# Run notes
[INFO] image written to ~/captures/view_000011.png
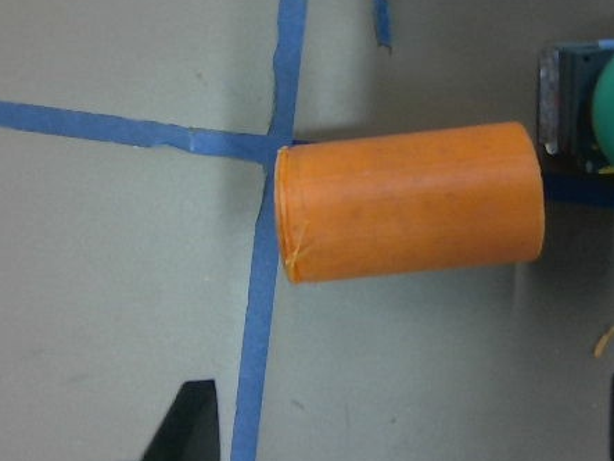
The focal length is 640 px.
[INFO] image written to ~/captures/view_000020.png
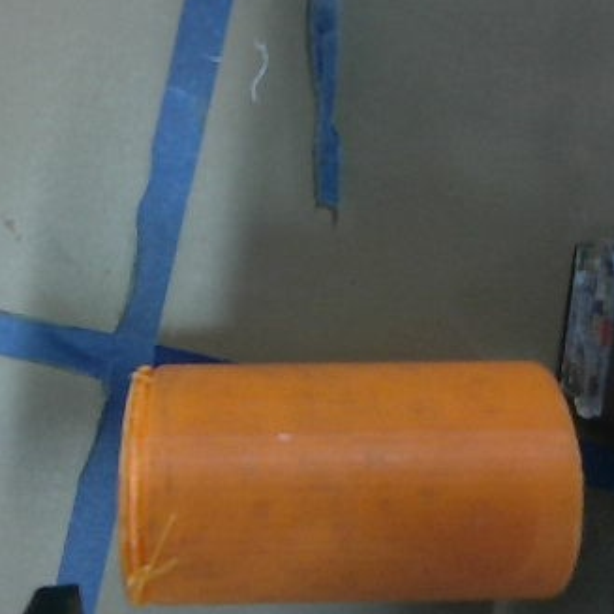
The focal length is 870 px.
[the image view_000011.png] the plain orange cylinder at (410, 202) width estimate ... 0.044 metres
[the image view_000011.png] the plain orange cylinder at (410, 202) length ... 0.080 metres
